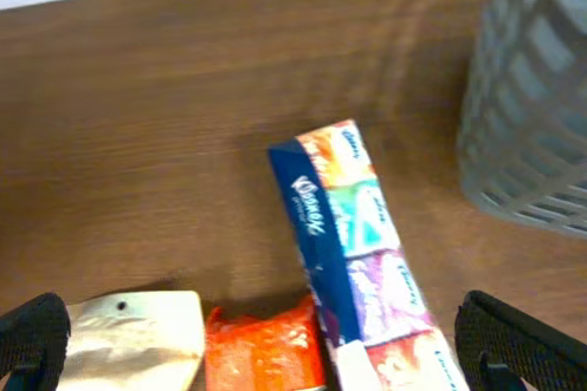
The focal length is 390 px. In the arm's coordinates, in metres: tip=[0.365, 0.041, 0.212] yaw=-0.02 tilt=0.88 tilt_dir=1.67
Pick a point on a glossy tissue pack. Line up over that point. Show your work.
Glossy tissue pack: pixel (386, 343)
Going straight down, the gripper lands at: (309, 337)
Offset right in the picture: about 0.048 m
Offset up in the picture: about -0.004 m
Picture right, in the arm's axes = (cos(yaw), sin(yaw)) = (cos(-0.02), sin(-0.02)) = (1.000, -0.020)
Picture up, in the arm's axes = (-sin(yaw), cos(yaw)) = (0.020, 1.000)
Move = offset right * picture right + offset up * picture up = 0.048 * (1.000, -0.020) + (-0.004) * (0.020, 1.000) = (0.048, -0.005) m
Goal = tip + move = (0.365, 0.041) + (0.048, -0.005) = (0.413, 0.036) m
Distance to move = sqrt(0.048^2 + (-0.005)^2) = 0.048 m
Lined up before the move (within 0.02 m)? 0.048 >= 0.02, so no
